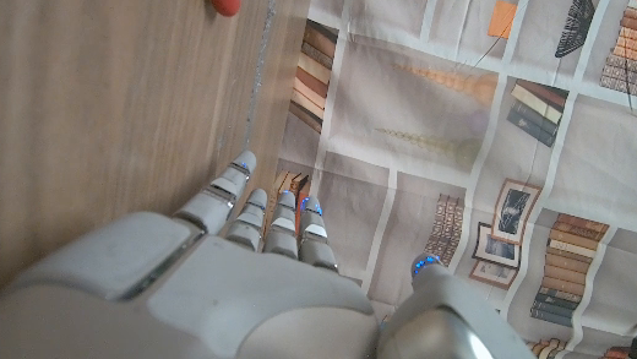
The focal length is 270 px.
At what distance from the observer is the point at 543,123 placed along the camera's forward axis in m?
0.52

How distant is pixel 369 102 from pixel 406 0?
0.18 metres

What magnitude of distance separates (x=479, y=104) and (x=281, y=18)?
0.41m

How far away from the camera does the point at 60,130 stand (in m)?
0.08

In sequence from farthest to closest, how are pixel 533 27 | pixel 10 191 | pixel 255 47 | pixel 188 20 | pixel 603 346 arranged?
pixel 603 346
pixel 533 27
pixel 255 47
pixel 188 20
pixel 10 191

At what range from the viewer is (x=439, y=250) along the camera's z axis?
546 millimetres

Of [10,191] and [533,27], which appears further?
[533,27]

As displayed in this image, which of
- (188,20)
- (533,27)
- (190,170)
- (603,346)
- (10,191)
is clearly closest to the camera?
(10,191)

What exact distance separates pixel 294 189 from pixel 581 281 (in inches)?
24.32

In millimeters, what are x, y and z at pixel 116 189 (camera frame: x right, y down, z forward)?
(-77, 4, 106)

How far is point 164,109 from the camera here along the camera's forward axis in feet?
0.41

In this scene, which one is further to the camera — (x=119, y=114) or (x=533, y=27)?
(x=533, y=27)

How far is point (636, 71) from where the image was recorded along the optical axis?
508 millimetres

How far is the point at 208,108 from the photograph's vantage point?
0.557ft

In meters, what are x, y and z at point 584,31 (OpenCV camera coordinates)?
(0.483, -0.248, 0.501)

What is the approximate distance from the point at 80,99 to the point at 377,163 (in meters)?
0.49

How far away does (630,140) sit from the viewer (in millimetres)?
523

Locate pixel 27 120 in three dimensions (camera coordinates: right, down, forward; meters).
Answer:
(-0.073, -0.013, 0.069)

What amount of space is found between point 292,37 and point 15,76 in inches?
14.82

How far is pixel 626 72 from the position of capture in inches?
20.02

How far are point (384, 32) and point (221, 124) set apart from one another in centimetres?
42.1

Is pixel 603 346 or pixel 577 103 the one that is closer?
pixel 577 103

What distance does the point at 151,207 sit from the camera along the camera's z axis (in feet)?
0.43
